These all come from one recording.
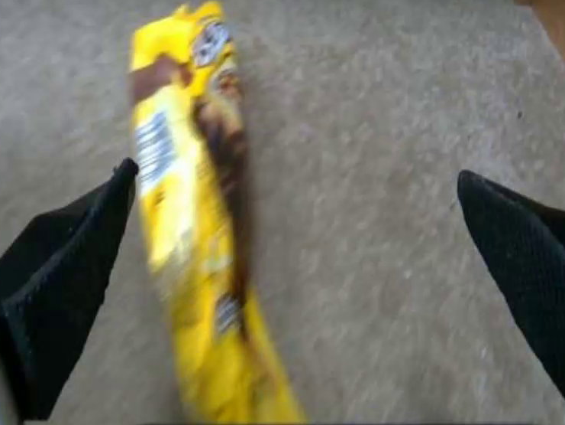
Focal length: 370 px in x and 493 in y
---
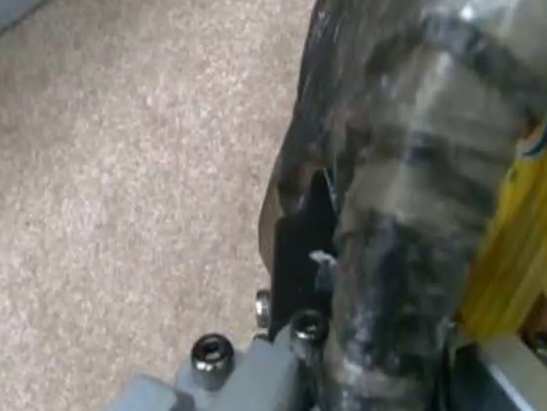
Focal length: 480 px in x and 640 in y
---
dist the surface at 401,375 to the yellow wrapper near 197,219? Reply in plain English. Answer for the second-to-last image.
Between the surface at 401,375 and the yellow wrapper near 197,219, the distance is 11.8 cm.
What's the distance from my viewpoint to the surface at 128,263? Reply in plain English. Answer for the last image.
The surface at 128,263 has a depth from the camera of 32.6 cm.
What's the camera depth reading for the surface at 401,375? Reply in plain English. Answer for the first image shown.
The surface at 401,375 sits 19.3 cm from the camera.
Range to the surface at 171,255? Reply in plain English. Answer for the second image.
The surface at 171,255 sits 32.8 cm from the camera.
